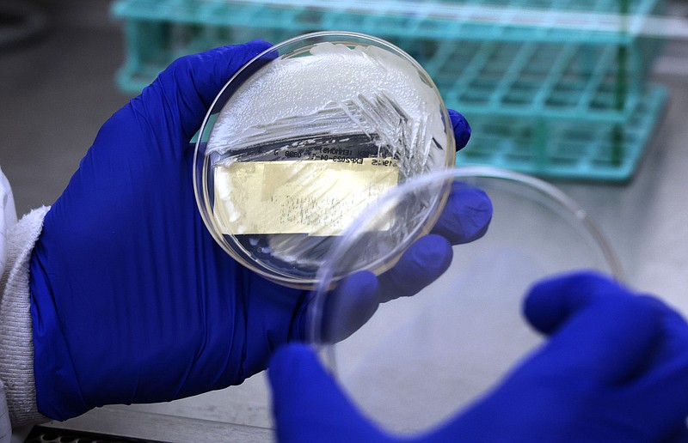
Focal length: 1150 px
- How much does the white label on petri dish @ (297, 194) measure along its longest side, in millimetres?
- 64 mm
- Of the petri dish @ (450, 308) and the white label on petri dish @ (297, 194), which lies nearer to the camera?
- The petri dish
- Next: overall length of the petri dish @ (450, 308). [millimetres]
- 86 mm
